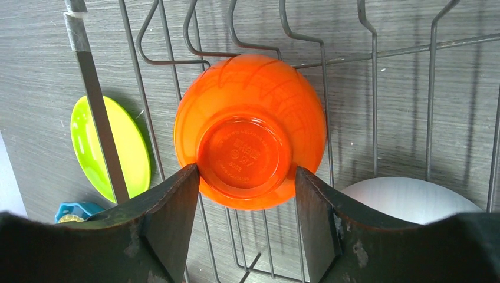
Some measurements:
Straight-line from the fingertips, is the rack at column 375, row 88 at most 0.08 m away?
no
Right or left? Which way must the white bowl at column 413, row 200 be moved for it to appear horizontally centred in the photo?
left
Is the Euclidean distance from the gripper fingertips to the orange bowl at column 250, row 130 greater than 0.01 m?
yes
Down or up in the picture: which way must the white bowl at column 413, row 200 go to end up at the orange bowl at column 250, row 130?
up
